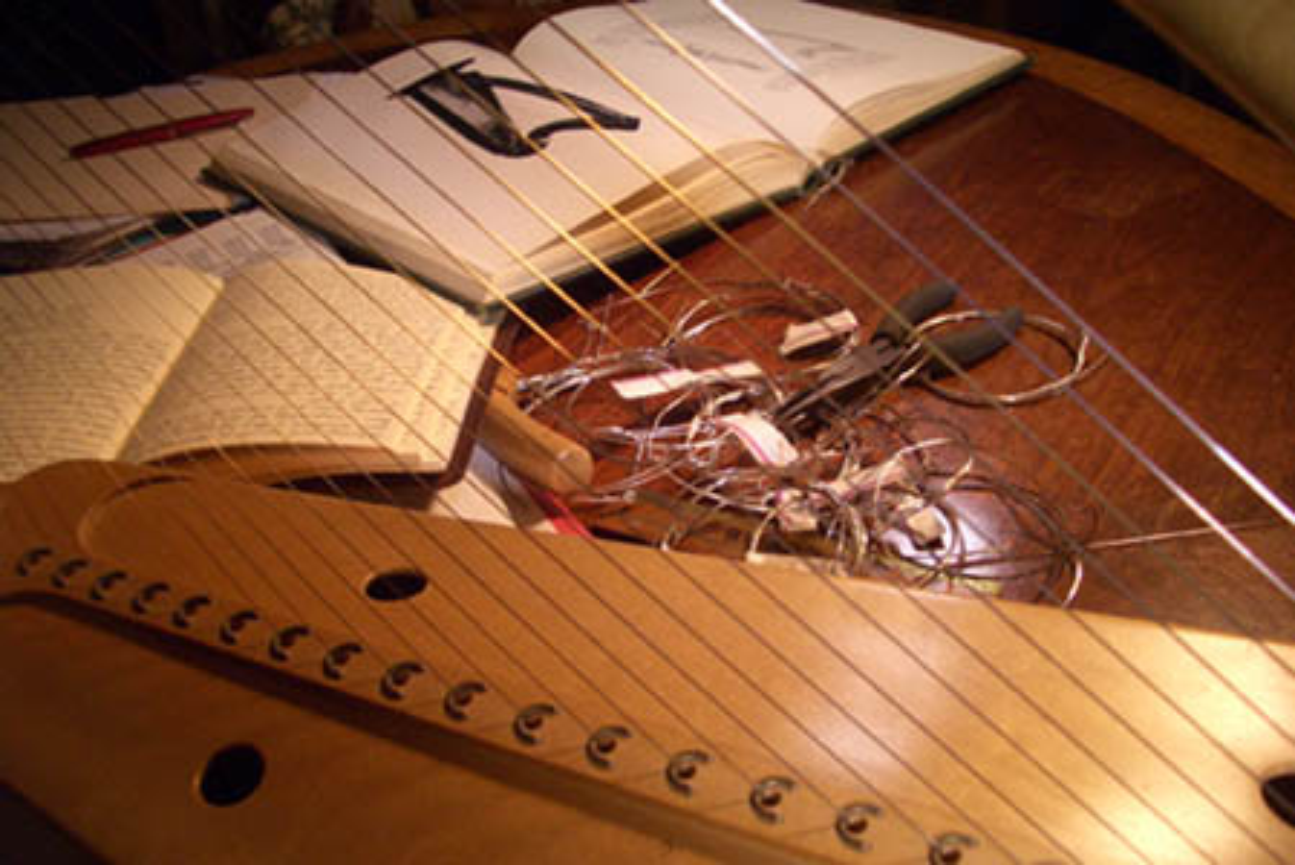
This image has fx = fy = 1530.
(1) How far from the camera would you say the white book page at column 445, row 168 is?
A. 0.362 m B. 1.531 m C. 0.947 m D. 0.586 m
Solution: C
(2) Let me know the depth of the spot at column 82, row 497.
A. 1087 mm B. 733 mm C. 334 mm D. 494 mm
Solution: B
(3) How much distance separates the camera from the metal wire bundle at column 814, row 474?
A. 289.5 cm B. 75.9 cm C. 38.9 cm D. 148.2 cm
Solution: B
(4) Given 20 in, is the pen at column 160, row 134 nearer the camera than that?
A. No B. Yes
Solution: A
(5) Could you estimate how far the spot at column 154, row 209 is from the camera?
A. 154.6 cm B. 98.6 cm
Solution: B
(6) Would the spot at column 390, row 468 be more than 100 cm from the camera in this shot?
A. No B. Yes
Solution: A
